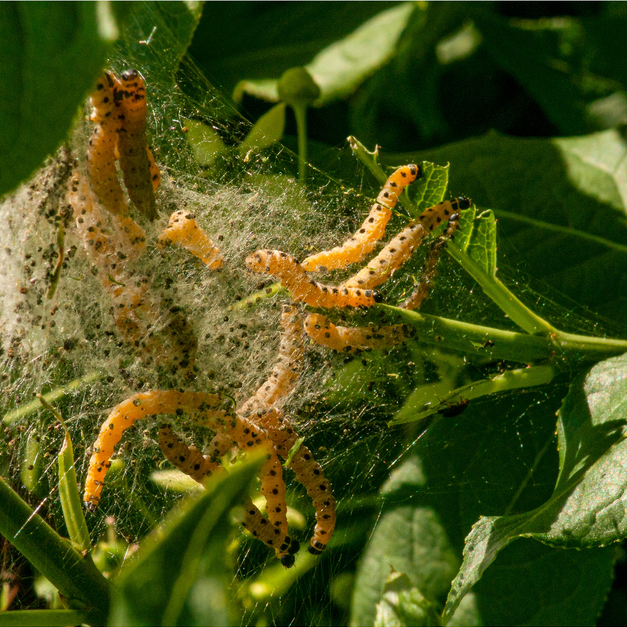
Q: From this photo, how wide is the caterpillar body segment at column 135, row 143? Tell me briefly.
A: The breadth of the caterpillar body segment at column 135, row 143 is about 0.4 centimeters.
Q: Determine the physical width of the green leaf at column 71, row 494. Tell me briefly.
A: The width across the green leaf at column 71, row 494 works out to 0.2 centimeters.
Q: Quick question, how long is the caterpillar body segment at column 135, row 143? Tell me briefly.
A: The longest visible dimension of the caterpillar body segment at column 135, row 143 is 2.0 centimeters.
